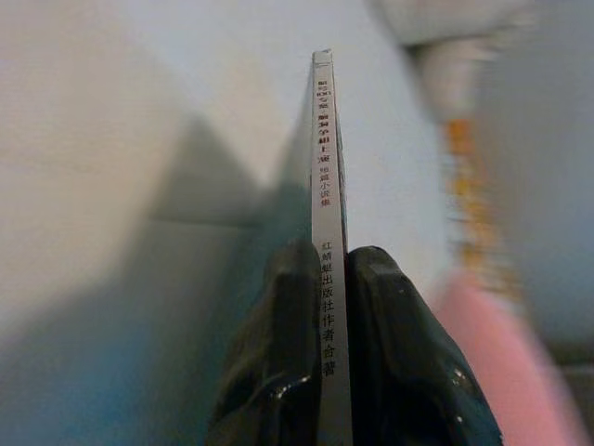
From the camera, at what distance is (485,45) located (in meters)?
0.944

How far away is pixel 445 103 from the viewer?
3.235 feet

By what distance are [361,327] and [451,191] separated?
0.957m

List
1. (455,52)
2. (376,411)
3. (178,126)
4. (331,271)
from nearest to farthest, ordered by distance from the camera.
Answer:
(376,411) → (331,271) → (178,126) → (455,52)

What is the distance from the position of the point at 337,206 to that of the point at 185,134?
0.156 meters

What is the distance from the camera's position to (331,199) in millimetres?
101

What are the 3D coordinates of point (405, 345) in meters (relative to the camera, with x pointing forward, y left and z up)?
(0.061, -0.017, -0.019)

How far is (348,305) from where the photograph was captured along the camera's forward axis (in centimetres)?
7.8

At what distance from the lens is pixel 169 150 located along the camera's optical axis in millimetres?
209

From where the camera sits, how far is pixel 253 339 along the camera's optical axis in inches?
2.49

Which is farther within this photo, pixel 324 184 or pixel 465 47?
pixel 465 47

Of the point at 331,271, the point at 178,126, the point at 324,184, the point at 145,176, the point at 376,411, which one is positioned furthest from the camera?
the point at 178,126

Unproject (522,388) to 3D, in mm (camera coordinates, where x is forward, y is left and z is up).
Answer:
(345, -203, -149)

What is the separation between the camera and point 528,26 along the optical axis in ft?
3.205

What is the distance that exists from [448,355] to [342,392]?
0.020 m

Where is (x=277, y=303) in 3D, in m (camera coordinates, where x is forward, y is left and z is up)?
(0.066, 0.004, -0.014)

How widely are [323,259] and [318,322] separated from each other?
0.022m

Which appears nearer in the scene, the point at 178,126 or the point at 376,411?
the point at 376,411

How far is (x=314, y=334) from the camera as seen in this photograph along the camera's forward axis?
6.2 centimetres

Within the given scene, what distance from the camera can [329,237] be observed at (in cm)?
9.1

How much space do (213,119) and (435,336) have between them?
0.224 meters

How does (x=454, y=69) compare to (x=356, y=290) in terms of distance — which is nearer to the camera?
(x=356, y=290)
